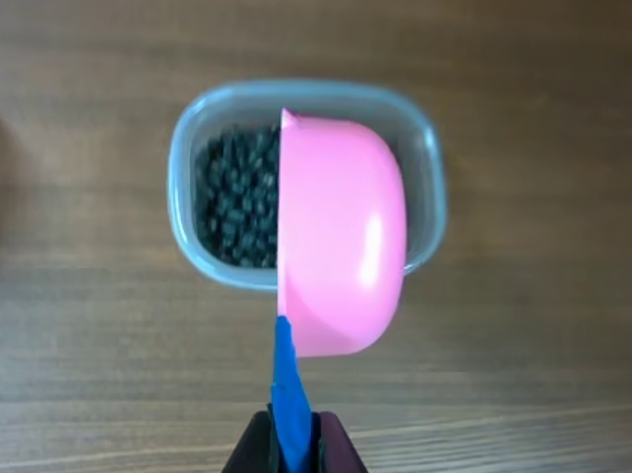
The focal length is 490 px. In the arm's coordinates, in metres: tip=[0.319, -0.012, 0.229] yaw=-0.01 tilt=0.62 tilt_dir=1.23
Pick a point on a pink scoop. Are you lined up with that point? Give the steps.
Pink scoop: pixel (338, 234)
Going straight down, the gripper lands at: (215, 361)
Offset right in the image ≈ 0.012 m
Offset up in the image ≈ 0.042 m
Image right, in the arm's axes = (cos(yaw), sin(yaw)) = (cos(-0.01), sin(-0.01)) = (1.000, -0.010)
Image up, in the arm's axes = (-sin(yaw), cos(yaw)) = (0.010, 1.000)
Move = offset right × image right + offset up × image up = 0.012 × (1.000, -0.010) + 0.042 × (0.010, 1.000) = (0.012, 0.042) m
New position = tip + move = (0.319, -0.012) + (0.012, 0.042) = (0.331, 0.030) m
Distance to move = √(0.012² + 0.042²) = 0.044 m
Lined up (within 0.02 m)? 0.044 ≥ 0.02, so no
